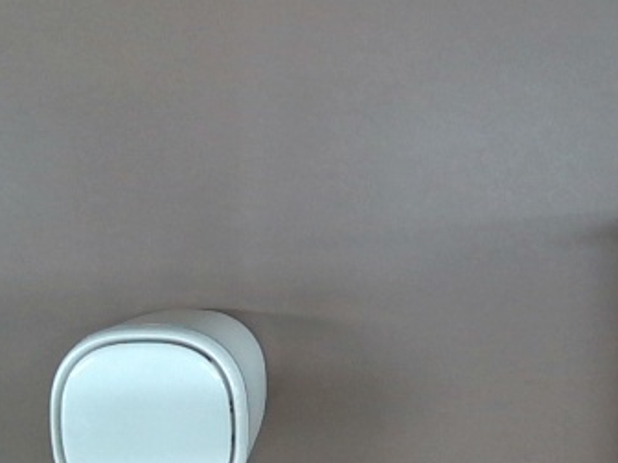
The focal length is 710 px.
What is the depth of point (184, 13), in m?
0.591
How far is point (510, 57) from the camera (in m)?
0.593
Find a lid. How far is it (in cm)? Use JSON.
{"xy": [144, 421], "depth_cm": 47.5}
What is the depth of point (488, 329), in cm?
61.0
